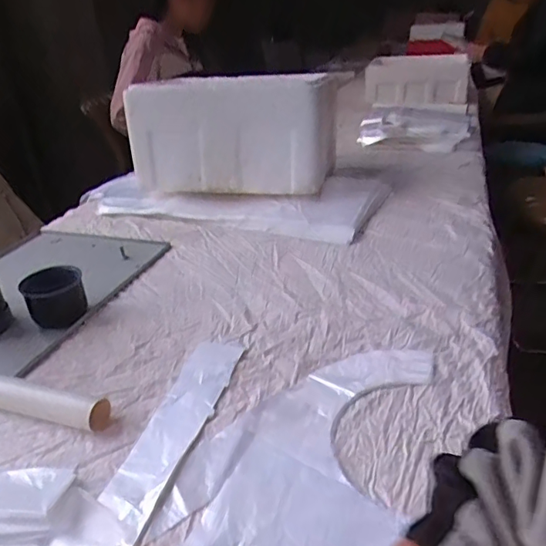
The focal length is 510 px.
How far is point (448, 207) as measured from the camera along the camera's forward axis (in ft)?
3.53

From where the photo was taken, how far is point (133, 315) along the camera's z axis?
2.618ft

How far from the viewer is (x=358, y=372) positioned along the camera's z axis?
2.069ft

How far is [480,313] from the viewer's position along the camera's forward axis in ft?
2.38

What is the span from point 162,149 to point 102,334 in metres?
0.52

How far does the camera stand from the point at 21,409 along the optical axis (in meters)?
0.61

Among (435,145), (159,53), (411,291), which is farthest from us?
(159,53)

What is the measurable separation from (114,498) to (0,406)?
225mm

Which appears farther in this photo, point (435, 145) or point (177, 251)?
point (435, 145)

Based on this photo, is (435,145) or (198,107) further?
(435,145)

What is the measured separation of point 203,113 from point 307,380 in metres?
0.67

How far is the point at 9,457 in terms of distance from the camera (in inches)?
22.37

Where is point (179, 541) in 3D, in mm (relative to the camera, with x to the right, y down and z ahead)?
(-85, 244, 462)

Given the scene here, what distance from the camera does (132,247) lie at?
99.8 cm

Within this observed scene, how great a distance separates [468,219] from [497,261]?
0.14 m

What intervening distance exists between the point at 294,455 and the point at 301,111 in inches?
28.57

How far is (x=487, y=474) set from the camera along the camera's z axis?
1.010ft

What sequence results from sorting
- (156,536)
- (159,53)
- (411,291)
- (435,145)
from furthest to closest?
(159,53), (435,145), (411,291), (156,536)

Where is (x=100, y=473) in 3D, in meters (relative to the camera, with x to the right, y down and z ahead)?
(-0.182, 0.211, 0.537)

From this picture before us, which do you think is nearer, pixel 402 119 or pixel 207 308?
pixel 207 308

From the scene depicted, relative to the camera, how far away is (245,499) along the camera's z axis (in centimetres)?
48.8

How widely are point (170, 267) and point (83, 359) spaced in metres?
0.28

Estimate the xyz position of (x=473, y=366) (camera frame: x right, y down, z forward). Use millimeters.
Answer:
(251, 117, 636)
